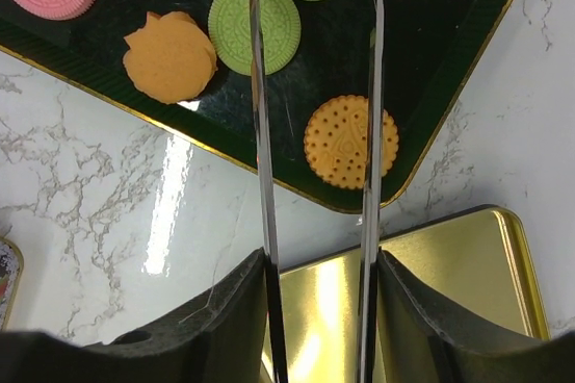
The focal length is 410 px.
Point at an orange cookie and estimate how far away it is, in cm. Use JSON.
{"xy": [168, 60], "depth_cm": 18.9}
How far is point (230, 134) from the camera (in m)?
0.21
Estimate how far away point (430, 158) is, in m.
0.22
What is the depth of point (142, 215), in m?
0.23
